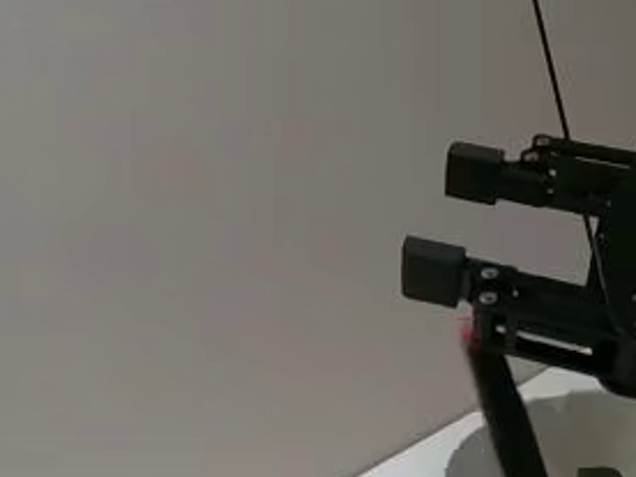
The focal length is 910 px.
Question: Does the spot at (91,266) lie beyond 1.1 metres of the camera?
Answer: nope

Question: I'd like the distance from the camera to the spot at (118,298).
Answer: 0.479 metres

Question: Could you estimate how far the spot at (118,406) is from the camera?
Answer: 0.489 metres

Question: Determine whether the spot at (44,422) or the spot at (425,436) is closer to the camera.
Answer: the spot at (44,422)

